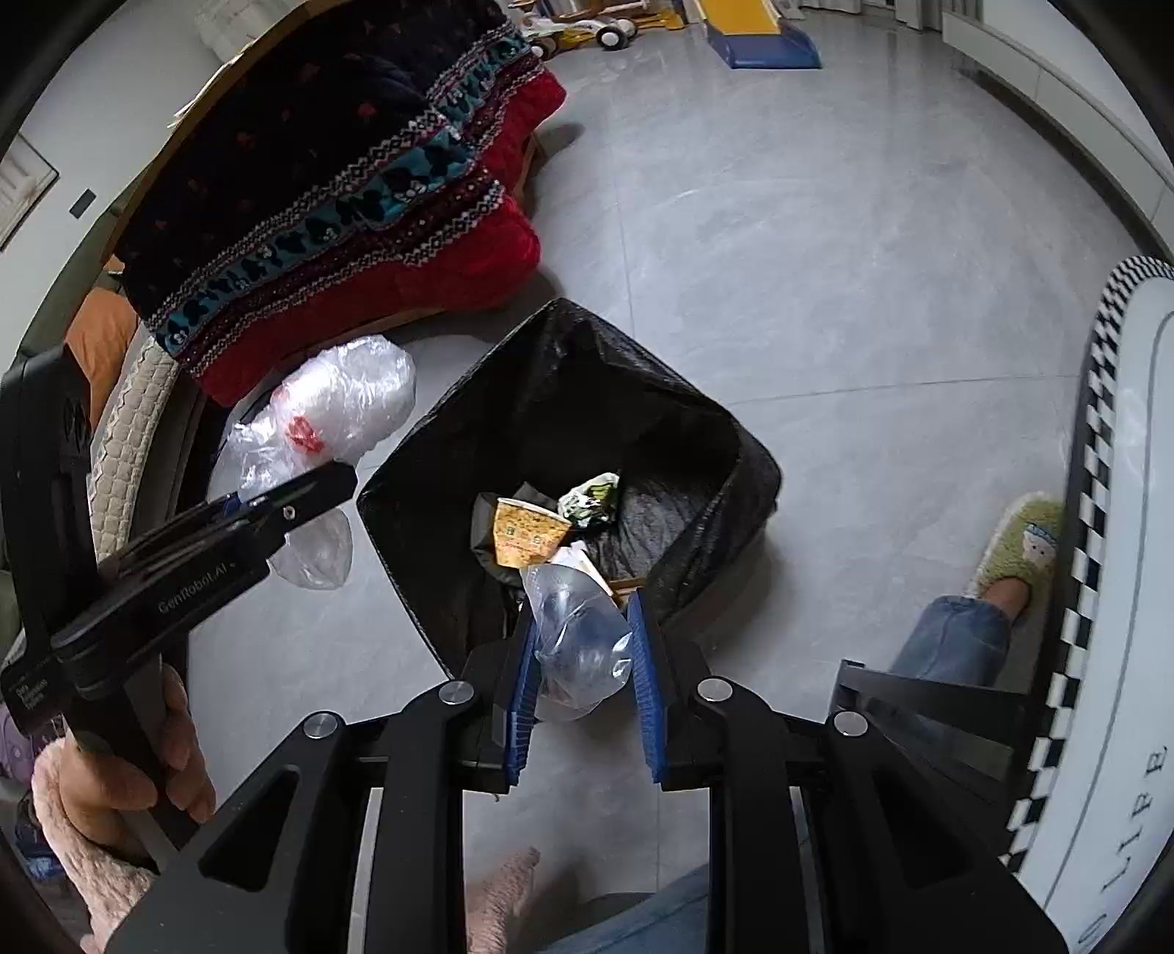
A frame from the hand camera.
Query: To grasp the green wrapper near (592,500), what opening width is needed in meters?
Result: Around 0.076m.
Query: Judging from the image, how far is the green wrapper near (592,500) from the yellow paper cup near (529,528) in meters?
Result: Around 0.087m.
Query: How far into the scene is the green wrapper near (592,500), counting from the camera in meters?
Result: Around 0.569m.
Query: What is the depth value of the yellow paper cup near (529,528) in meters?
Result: Around 0.558m.
